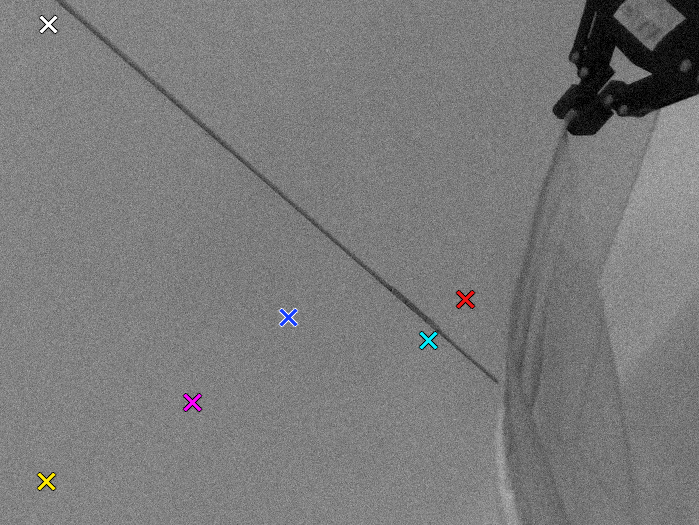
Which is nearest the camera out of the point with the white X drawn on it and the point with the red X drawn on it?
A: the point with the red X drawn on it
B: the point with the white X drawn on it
B
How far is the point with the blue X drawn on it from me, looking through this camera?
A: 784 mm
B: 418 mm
B
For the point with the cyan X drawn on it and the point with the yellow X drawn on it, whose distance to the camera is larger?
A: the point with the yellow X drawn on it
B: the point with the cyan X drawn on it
B
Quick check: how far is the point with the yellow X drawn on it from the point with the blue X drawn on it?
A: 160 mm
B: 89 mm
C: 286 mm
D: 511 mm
A
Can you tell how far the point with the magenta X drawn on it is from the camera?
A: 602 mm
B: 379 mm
B
